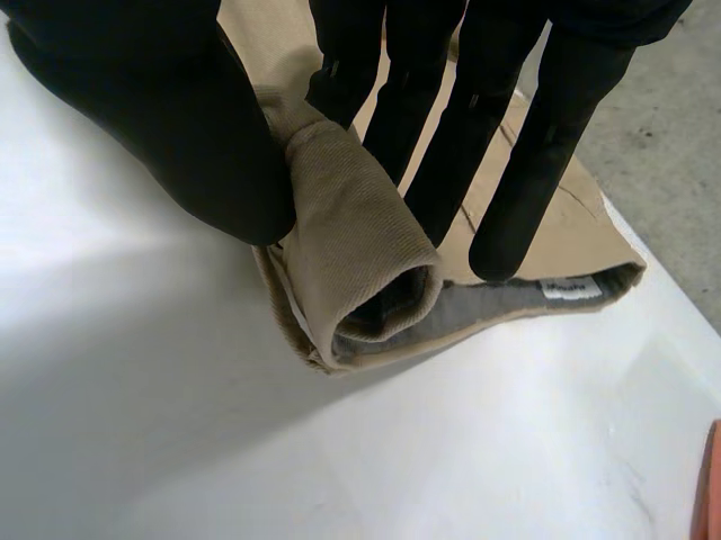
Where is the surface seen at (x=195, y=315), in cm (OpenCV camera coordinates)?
(-5.4, 1.7, 14.9)

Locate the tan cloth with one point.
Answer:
(361, 259)

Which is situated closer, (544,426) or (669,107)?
(544,426)

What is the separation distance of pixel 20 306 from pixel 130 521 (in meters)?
0.066

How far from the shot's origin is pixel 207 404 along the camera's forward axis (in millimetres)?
137

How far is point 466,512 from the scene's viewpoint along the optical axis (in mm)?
170

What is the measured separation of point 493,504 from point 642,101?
1.736 feet

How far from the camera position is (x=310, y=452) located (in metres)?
0.148

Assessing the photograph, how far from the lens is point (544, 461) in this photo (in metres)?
0.211

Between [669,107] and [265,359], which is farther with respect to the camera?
[669,107]

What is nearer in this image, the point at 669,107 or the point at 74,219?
the point at 74,219

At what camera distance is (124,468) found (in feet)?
0.384

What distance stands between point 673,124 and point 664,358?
0.970 ft

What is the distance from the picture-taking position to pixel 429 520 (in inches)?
6.26

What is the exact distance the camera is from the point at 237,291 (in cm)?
16.3

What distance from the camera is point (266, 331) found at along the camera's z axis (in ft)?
0.532

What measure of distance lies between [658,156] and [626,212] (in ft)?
0.237

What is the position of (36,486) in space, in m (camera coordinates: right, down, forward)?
(-0.077, 0.053, 0.106)
